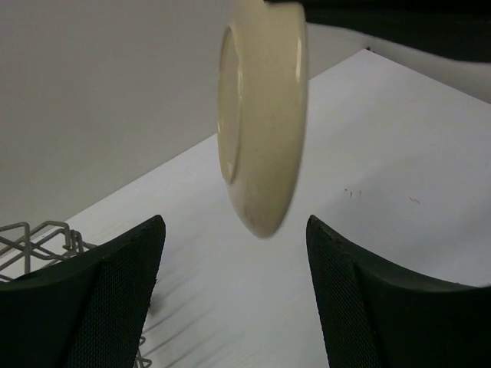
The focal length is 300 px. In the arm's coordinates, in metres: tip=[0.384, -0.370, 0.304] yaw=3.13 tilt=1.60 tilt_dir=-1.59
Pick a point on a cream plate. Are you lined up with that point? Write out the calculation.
Cream plate: at (263, 57)
Where the gripper would land if lowered vertically: (295, 354)
Error right in the picture ≈ 0.029 m (measured parallel to the ground, though from here the point appears left of the landing spot)
Error up in the picture ≈ 0.025 m
Picture right, in the arm's axes = (cos(yaw), sin(yaw)) = (cos(3.13), sin(3.13)) = (-1.000, 0.012)
Picture up, in the arm's axes = (-sin(yaw), cos(yaw)) = (-0.012, -1.000)
Move = error right * picture right + error up * picture up = 0.029 * (-1.000, 0.012) + 0.025 * (-0.012, -1.000) = (-0.029, -0.025) m
Goal = tip + move = (0.384, -0.370) + (-0.029, -0.025) = (0.355, -0.395) m
Length of the move = sqrt((-0.029)^2 + (-0.025)^2) = 0.038 m
Lined up (within 0.02 m)? 0.038 >= 0.02, so no
